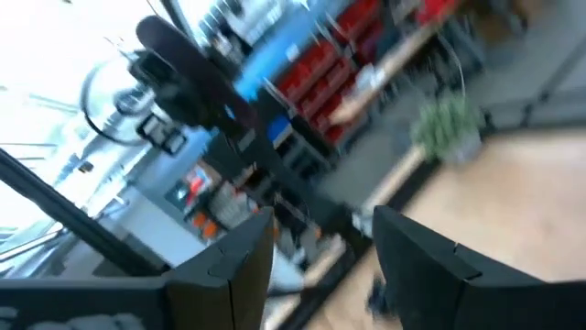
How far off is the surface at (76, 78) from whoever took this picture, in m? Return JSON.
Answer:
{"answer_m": 3.12}
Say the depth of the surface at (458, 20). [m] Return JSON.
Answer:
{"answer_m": 2.98}
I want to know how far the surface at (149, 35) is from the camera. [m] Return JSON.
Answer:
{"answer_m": 0.35}
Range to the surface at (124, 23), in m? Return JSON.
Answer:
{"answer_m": 3.03}
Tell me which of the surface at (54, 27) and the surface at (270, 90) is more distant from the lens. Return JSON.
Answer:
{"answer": "surface at (270, 90)"}
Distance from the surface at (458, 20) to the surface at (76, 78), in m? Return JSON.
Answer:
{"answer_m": 4.03}
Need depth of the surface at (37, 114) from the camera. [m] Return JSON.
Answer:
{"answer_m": 3.07}
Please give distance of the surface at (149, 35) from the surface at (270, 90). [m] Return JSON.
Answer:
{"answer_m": 4.17}
